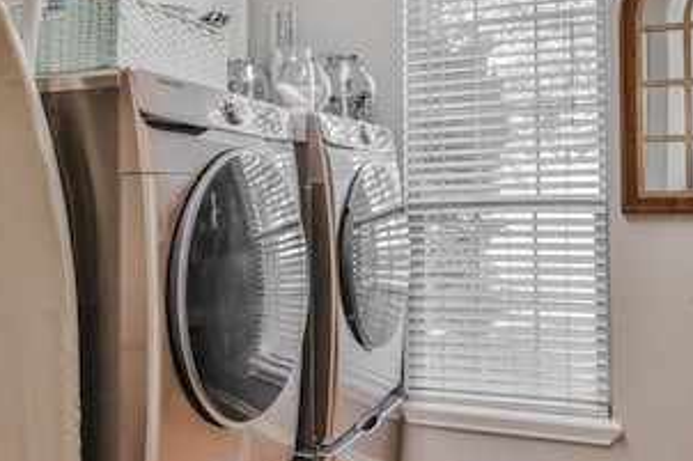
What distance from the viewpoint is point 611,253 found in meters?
2.43

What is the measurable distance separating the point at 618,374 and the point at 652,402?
0.13 m

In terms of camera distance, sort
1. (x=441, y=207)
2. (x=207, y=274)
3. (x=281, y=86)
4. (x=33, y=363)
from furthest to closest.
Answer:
1. (x=441, y=207)
2. (x=281, y=86)
3. (x=207, y=274)
4. (x=33, y=363)

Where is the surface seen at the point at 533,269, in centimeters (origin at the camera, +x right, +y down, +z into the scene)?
(65, 13, 251)

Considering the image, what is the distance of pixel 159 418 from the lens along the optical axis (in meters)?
1.27

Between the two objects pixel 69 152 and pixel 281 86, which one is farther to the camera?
pixel 281 86

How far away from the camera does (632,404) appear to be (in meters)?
2.43

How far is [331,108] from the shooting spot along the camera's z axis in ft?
8.26

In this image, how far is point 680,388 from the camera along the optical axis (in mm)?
2382

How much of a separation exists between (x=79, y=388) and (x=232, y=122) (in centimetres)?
63

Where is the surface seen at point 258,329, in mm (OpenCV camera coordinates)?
(-194, 210, 1526)

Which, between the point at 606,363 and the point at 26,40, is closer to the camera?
the point at 26,40

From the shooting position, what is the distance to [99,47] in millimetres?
1304

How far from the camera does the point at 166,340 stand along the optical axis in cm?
128

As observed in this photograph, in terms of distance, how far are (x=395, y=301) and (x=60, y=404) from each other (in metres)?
1.35

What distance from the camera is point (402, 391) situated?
2628mm

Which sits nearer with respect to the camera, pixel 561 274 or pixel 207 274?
pixel 207 274

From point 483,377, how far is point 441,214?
60 centimetres

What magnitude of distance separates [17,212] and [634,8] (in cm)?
207

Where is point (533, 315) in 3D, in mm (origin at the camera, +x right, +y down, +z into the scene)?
(653, 291, 2515)

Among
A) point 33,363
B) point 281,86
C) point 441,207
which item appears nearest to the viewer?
point 33,363

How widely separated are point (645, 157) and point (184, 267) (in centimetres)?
171

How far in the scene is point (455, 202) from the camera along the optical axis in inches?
102
